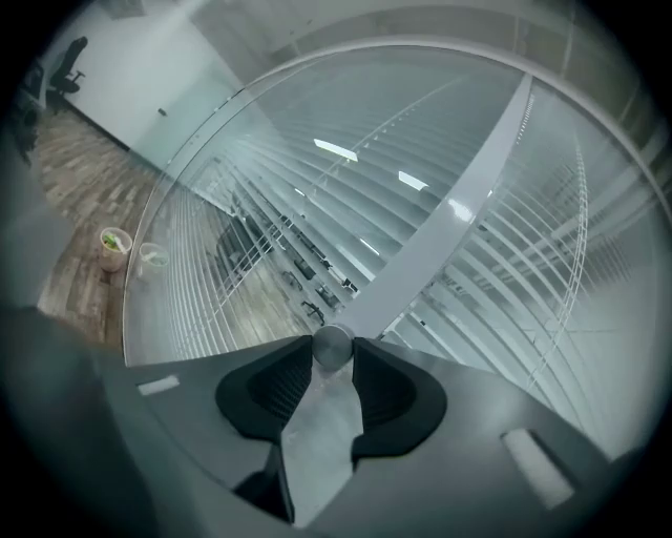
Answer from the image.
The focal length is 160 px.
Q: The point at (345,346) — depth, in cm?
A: 10.0 centimetres
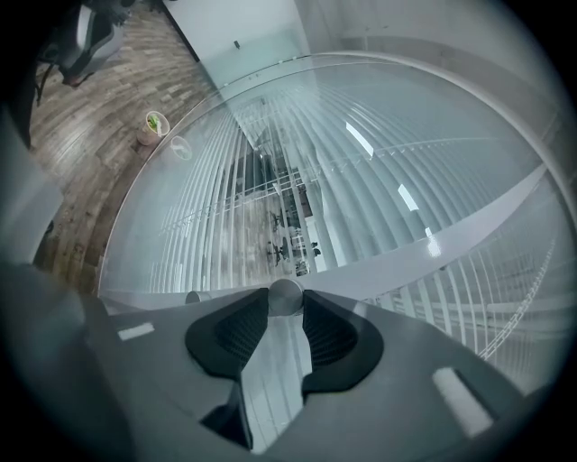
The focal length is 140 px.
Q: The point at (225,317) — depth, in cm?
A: 6.2 centimetres
